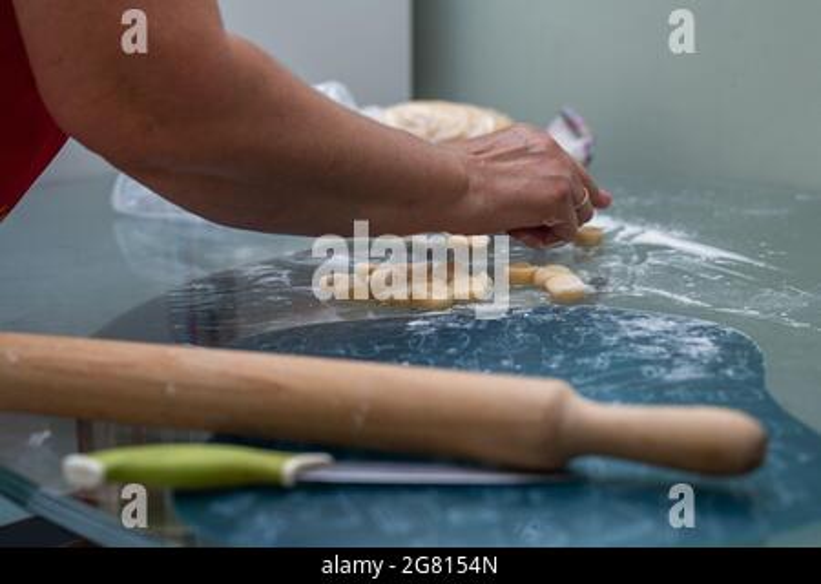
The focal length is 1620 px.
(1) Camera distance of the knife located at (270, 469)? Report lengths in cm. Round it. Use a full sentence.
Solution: The knife located at (270, 469) lies at roughly 69 cm from the camera.
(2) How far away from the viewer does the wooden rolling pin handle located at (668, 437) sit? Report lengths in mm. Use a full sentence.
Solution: The distance between the lens and the wooden rolling pin handle located at (668, 437) is 667 mm.
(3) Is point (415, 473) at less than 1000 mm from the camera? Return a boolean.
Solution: true
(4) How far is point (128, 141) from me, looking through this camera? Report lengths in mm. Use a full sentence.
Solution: From where the picture was taken, point (128, 141) is about 804 mm away.
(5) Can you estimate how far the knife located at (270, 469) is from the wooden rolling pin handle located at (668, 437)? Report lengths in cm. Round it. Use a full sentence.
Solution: Measured point to point, the wooden rolling pin handle located at (668, 437) and the knife located at (270, 469) are 17 cm apart.
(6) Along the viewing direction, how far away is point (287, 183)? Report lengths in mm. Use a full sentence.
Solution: Looking through the camera, point (287, 183) is about 850 mm away.
